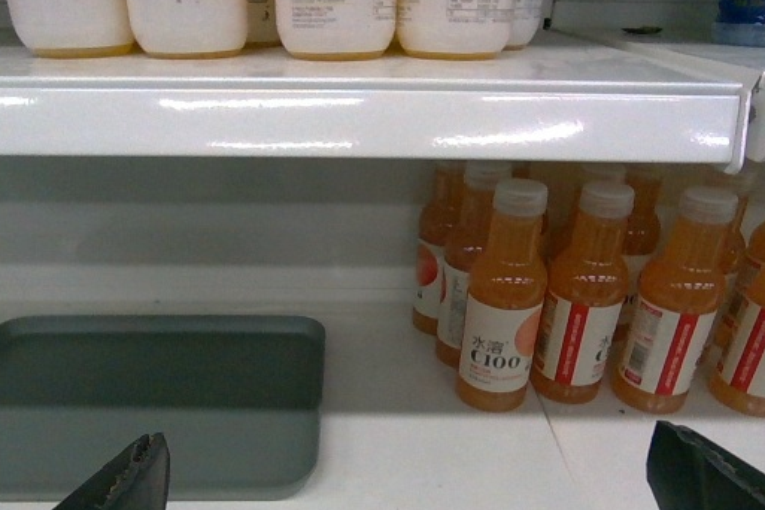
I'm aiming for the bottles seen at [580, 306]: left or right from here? right
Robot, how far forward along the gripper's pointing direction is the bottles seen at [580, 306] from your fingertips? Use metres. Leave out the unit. 0.346
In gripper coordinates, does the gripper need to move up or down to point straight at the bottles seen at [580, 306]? down
